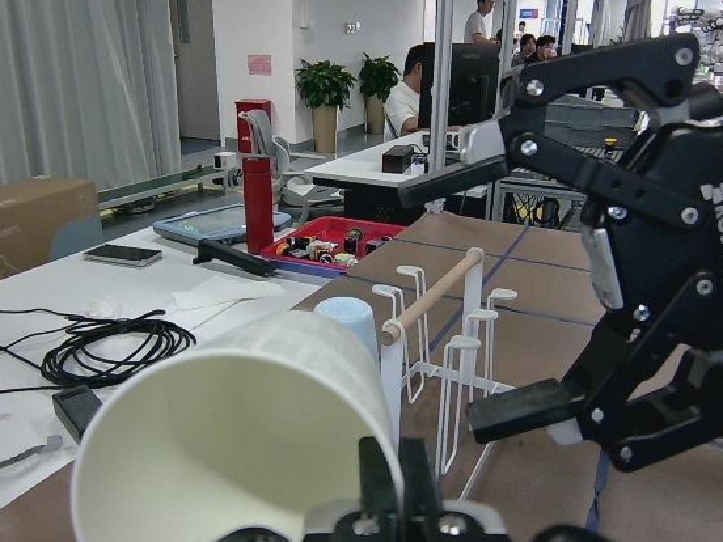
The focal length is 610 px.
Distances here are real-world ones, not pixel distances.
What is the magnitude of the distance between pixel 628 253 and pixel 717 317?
1.58 inches

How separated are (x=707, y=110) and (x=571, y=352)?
0.67m

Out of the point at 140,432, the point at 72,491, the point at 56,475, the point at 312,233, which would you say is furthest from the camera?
the point at 312,233

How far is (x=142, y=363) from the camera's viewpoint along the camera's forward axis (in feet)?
3.00

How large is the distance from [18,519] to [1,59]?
3.67m

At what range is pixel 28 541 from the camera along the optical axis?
51.0 cm

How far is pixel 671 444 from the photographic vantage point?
221mm

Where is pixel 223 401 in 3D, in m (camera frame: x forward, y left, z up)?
(0.208, 0.047, -0.044)

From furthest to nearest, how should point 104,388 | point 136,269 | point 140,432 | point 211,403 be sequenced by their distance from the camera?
point 136,269 → point 104,388 → point 211,403 → point 140,432

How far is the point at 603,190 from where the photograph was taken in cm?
19.6

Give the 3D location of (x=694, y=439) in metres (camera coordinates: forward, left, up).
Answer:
(0.221, -0.120, -0.061)

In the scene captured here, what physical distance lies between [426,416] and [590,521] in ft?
0.65

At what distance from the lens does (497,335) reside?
88.1 centimetres

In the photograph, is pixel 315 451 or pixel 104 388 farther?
pixel 104 388

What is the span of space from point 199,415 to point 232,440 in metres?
0.02

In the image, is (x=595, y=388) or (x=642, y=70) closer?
(x=642, y=70)

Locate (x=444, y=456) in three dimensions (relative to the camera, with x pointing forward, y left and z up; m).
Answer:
(0.611, -0.083, -0.185)

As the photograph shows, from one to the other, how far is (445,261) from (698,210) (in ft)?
3.17

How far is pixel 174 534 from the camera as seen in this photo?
0.18 meters

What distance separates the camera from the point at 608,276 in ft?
0.68

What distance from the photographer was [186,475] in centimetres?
19.2

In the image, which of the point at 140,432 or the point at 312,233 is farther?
the point at 312,233

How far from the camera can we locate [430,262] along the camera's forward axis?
3.787 ft
